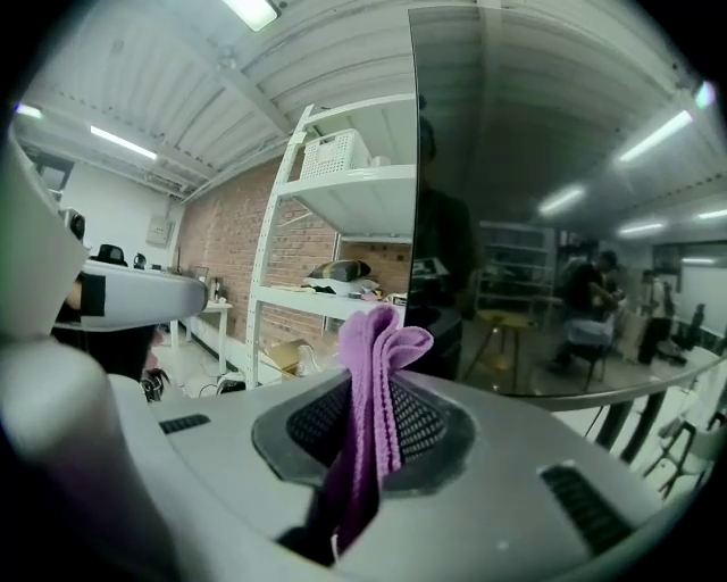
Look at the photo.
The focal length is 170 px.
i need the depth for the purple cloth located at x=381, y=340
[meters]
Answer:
Roughly 0.10 m from the viewpoint.
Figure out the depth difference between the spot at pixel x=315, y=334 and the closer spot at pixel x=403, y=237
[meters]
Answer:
By about 0.21 m.
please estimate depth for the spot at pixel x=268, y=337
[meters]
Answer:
Roughly 1.38 m.
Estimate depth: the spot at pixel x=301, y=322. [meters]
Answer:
Looks like 1.27 m.
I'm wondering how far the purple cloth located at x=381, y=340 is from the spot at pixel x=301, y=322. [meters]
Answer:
The distance is about 1.30 m.
